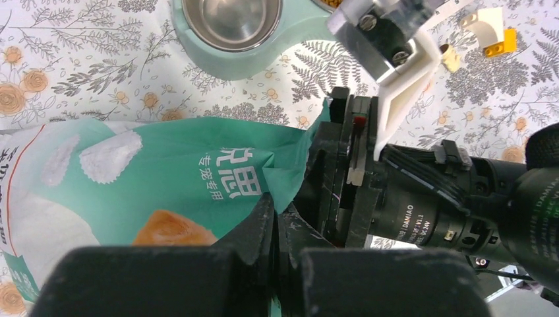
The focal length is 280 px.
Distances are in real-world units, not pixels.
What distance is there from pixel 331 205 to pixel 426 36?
8.6 centimetres

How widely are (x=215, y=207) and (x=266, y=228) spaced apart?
0.089 m

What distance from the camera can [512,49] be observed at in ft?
1.341

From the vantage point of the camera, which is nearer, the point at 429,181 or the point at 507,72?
the point at 429,181

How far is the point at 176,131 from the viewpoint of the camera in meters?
0.198

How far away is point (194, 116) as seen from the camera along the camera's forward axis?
392mm

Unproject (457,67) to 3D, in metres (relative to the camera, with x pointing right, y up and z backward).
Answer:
(0.272, 0.145, -0.432)

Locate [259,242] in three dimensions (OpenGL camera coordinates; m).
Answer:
(-0.006, -0.023, -0.081)

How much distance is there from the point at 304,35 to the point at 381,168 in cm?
31.0

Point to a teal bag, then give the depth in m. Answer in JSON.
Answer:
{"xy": [165, 179], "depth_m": 0.184}

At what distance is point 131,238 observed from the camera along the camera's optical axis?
0.201 metres

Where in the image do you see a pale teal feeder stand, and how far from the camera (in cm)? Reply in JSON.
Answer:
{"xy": [264, 55], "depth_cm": 36.1}

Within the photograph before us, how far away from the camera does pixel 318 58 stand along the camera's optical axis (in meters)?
0.407

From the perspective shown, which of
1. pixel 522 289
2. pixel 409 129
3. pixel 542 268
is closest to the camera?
pixel 542 268

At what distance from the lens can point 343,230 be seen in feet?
0.516

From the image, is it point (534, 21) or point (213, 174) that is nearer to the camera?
point (213, 174)

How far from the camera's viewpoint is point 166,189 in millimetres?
185

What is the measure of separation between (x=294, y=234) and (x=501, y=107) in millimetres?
516

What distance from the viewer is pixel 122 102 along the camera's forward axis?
379 millimetres
